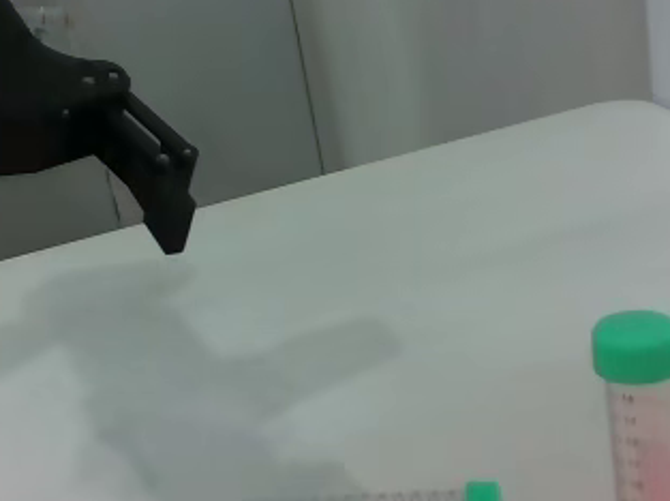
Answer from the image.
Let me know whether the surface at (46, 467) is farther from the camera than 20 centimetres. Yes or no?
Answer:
Yes
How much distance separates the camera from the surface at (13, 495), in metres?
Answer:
Somewhere near 0.54 metres.
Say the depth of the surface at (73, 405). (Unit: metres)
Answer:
Around 0.61 metres.
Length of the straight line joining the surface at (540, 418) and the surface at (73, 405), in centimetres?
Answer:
About 22 centimetres apart.
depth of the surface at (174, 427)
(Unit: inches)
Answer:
23 inches, roughly.
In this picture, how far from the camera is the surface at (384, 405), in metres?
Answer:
I'd estimate 0.56 metres.
